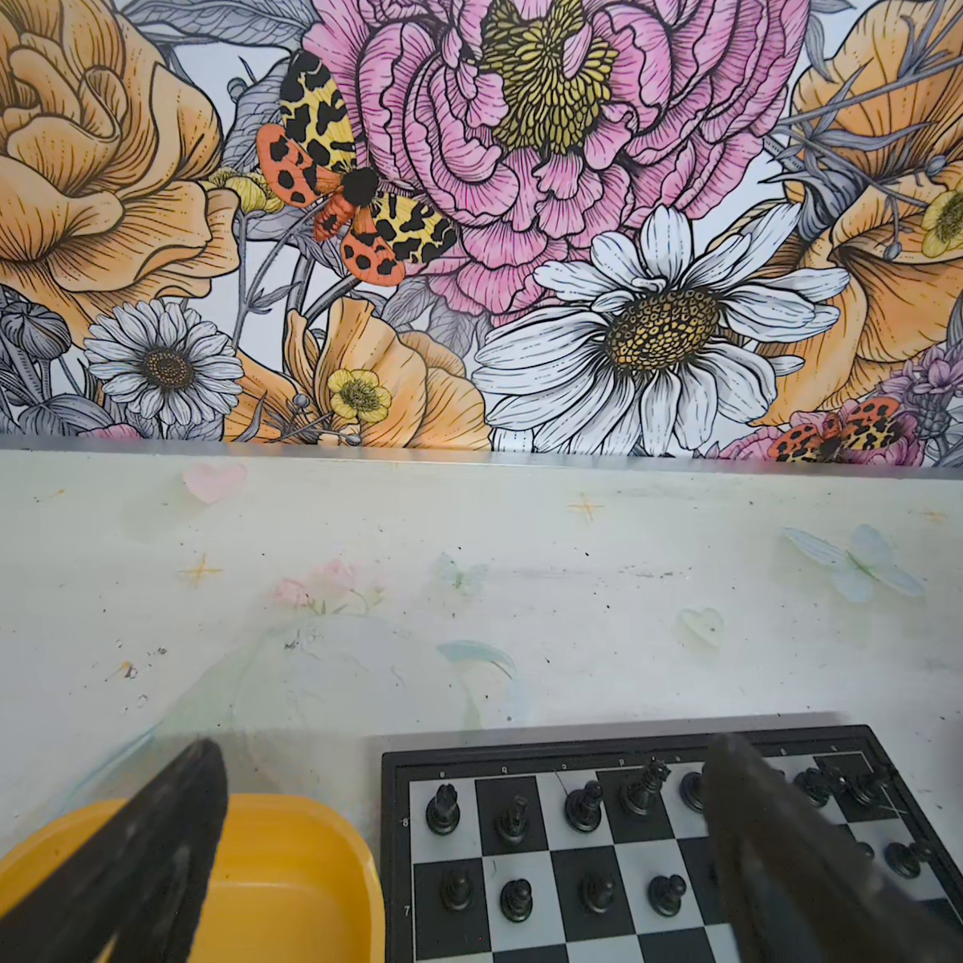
Going by the photo, to move the board at (x=634, y=847) to where the yellow tray at (x=291, y=904) is, would you go right or left?
Left.
To avoid the board at (x=634, y=847), does the gripper need to move down or up in the image?
Up.
In this image, which way should the gripper move vertically to get closer to the yellow tray at (x=291, y=904)? Answer up or down.
Down.
